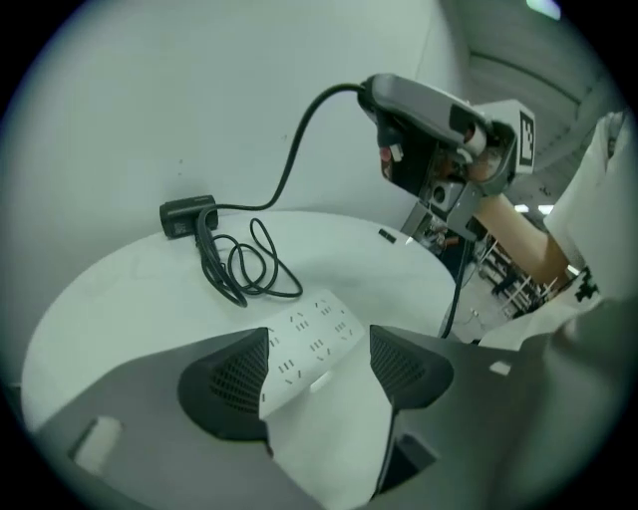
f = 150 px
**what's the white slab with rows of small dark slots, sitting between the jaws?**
a power strip

**What's the range from the camera to point (410, 137)? (Unit: metres)**
0.112 metres

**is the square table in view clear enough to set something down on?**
The table is round, not square, and it has some open space around the items on it.

**Who's farther from the camera here, point (275, 361) or point (305, 311)?**
Point (305, 311)

**Tell me which of point (383, 303) and the power strip at (310, 343) is more distant from the lens.**
Point (383, 303)

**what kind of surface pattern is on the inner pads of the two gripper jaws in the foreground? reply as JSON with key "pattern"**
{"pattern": "grid of small raised bumps or ridges"}

**Depth check: which is nearer the camera, point (265, 315) or point (213, 173)?**
Point (265, 315)

